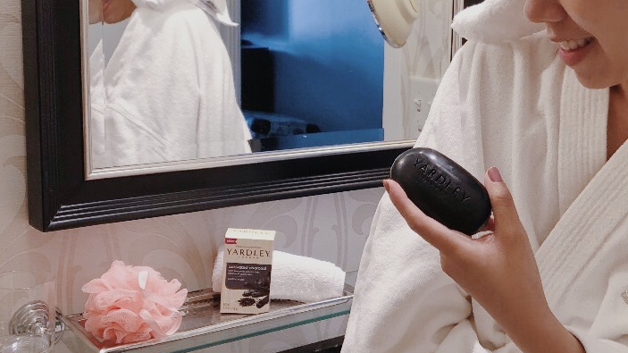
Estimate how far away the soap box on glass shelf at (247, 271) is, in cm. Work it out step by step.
Edges: (250, 229), (244, 314)
True span ≈ 11.9 cm
Apparent span = √((250 - 244)² + (314 - 229)²) = 85 px
Focal length ≈ 880 px
Distance = focal length × true span / apparent span = 880 × 11.9 / 85 = 123.2 cm
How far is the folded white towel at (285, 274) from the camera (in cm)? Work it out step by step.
Edges: (213, 267), (344, 284)
True span ≈ 19.4 cm
Apparent span = √((344 - 213)² + (284 - 267)²) = 132 px
Distance = focal length × true span / apparent span = 880 × 19.4 / 132 = 129.3 cm
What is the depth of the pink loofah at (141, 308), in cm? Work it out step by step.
Edges: (83, 291), (187, 291)
True span ≈ 13.3 cm
Apparent span = 187 - 83 = 104 px
Distance = focal length × true span / apparent span = 880 × 13.3 / 104 = 112.5 cm
